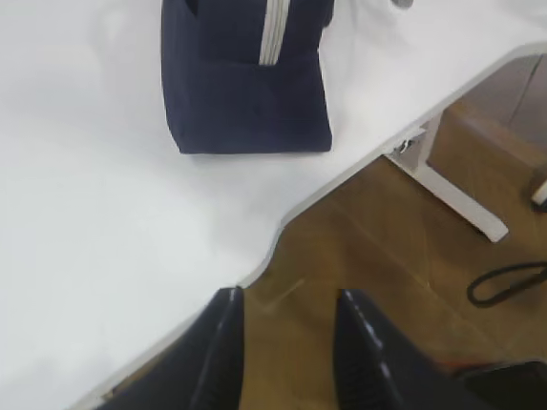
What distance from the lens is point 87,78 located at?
0.474 meters

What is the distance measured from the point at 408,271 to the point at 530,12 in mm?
708

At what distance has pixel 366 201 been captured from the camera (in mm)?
1200

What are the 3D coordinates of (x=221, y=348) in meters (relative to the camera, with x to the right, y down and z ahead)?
(-0.010, 0.027, 0.088)

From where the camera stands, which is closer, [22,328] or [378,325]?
[378,325]

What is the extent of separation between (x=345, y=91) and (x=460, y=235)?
0.835 metres

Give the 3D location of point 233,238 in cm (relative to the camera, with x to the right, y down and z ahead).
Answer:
(-3.2, 2.7, 37.0)

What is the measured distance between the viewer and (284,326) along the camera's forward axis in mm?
1011

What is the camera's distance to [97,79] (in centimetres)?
47.2

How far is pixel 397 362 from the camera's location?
0.082m

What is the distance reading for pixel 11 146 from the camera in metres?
0.431

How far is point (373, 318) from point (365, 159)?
13.05 inches

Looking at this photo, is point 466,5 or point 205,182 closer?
point 205,182

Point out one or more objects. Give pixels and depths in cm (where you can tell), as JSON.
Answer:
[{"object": "black cable", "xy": [540, 274]}, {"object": "white table leg", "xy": [452, 194]}, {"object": "lunch bag", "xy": [246, 89], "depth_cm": 38.8}]

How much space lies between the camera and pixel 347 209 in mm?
1183

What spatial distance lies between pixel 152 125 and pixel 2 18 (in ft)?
0.858

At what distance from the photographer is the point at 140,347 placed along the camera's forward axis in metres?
0.326

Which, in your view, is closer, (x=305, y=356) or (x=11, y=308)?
(x=11, y=308)
